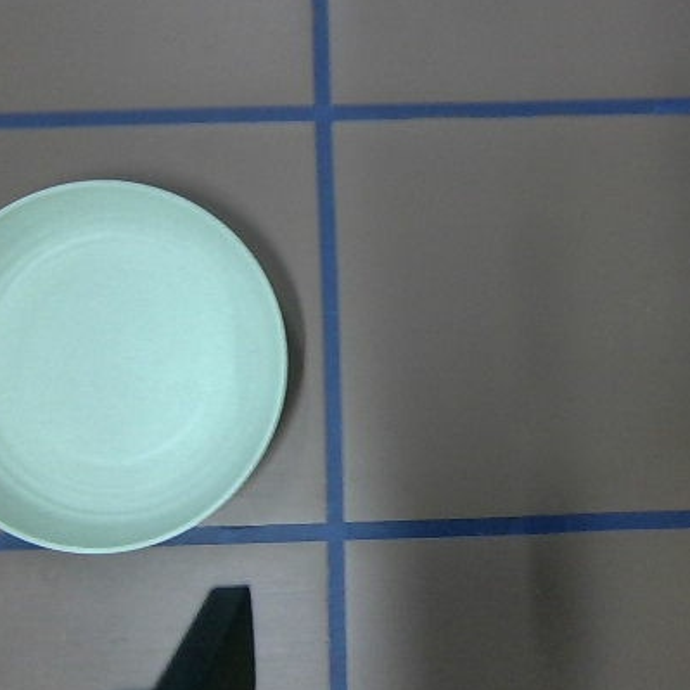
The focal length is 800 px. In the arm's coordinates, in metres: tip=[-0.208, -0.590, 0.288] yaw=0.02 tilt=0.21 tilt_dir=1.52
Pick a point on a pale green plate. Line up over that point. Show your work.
Pale green plate: at (101, 346)
Going straight down, the gripper lands at: (445, 467)
Gap right in the image ≈ -0.195 m
Gap up in the image ≈ 0.070 m
Image right, in the arm's axes = (cos(yaw), sin(yaw)) = (cos(0.02), sin(0.02)) = (1.000, 0.020)
Image up, in the arm's axes = (-sin(yaw), cos(yaw)) = (-0.020, 1.000)
Move = gap right × image right + gap up × image up = -0.195 × (1.000, 0.020) + 0.070 × (-0.020, 1.000) = (-0.196, 0.066) m
Goal = tip + move = (-0.208, -0.590) + (-0.196, 0.066) = (-0.404, -0.524) m
Length of the move = √((-0.196)² + 0.066²) = 0.207 m
Lined up to begin with (within 0.02 m)? 0.207 ≥ 0.02, so no
